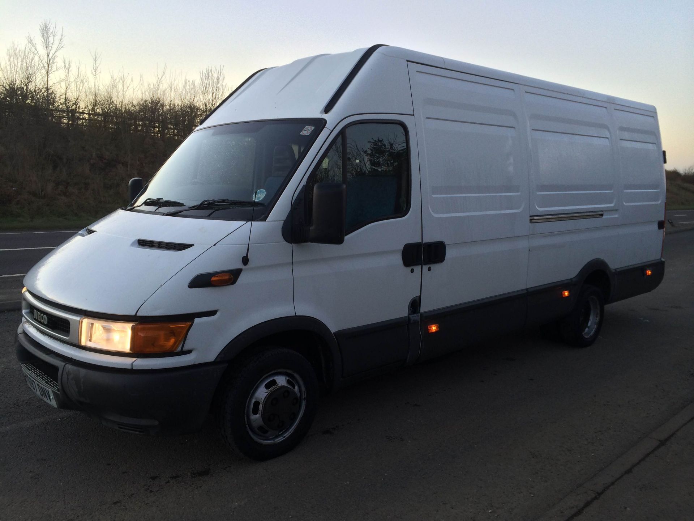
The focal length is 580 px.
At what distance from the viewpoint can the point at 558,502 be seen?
3383 millimetres

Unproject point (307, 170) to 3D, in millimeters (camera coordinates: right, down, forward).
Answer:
(-255, -586, 3793)

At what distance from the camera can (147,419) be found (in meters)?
3.26

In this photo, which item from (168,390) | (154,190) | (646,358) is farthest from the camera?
(646,358)

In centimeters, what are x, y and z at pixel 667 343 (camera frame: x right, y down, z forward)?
(374, 97, 682)

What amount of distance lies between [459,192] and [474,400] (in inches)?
69.4

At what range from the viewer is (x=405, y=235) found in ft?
14.3

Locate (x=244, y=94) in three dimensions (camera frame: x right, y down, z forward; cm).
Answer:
(-85, -138, 486)

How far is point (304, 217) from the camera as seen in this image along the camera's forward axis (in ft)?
12.1

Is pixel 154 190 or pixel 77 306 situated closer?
pixel 77 306

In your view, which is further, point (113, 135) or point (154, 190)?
point (113, 135)

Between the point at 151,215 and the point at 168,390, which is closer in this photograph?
the point at 168,390

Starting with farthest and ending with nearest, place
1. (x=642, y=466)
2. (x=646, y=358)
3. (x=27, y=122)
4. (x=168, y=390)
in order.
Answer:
(x=27, y=122) > (x=646, y=358) > (x=642, y=466) > (x=168, y=390)

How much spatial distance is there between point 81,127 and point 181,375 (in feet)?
83.4

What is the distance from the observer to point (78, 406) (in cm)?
337

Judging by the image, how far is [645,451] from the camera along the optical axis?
13.2 ft

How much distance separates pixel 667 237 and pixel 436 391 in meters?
18.2

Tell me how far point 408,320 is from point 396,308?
171 millimetres

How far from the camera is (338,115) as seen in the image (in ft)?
13.2

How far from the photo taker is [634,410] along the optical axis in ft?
15.7

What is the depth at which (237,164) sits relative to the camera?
13.6ft

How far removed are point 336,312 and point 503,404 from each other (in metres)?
1.86

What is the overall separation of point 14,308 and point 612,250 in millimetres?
7201
